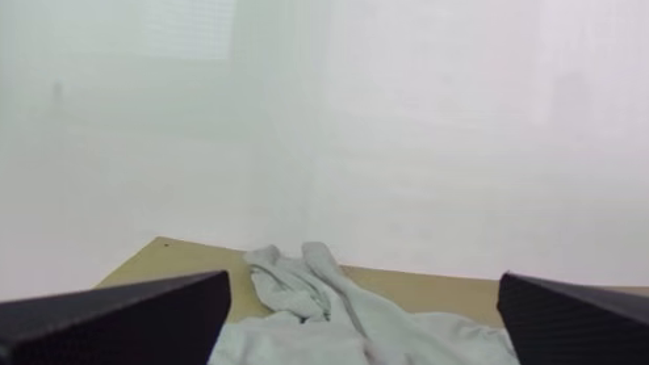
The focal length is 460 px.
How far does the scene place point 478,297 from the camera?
512mm

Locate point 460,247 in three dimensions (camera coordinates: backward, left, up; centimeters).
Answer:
(-57.6, -17.7, -8.7)

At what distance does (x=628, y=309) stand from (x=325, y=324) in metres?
0.329

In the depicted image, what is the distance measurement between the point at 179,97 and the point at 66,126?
188mm

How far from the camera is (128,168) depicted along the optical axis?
0.581 m

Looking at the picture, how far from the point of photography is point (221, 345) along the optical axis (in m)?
0.310

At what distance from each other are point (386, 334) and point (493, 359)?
0.325 ft

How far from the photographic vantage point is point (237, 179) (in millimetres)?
576

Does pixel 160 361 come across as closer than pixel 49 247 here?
Yes

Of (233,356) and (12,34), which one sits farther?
(12,34)

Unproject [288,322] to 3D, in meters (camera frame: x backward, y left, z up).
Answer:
(-0.384, 0.033, -0.122)

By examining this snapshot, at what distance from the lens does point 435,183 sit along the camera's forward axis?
565 mm

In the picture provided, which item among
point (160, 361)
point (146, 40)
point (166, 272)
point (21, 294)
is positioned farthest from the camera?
point (21, 294)

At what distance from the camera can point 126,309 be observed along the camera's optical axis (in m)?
0.065

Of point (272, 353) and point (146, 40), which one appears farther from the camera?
point (146, 40)

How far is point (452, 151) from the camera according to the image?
55.7cm

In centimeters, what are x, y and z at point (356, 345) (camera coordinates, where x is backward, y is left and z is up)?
(-32.4, -2.2, -12.2)

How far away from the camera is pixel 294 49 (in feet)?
1.791

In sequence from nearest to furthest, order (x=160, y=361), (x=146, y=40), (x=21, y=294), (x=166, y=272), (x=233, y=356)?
(x=160, y=361), (x=233, y=356), (x=166, y=272), (x=146, y=40), (x=21, y=294)

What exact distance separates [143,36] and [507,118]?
491 millimetres

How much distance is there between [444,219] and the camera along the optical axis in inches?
22.49

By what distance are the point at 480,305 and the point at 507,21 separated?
1.176ft

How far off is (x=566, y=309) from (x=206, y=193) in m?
0.545
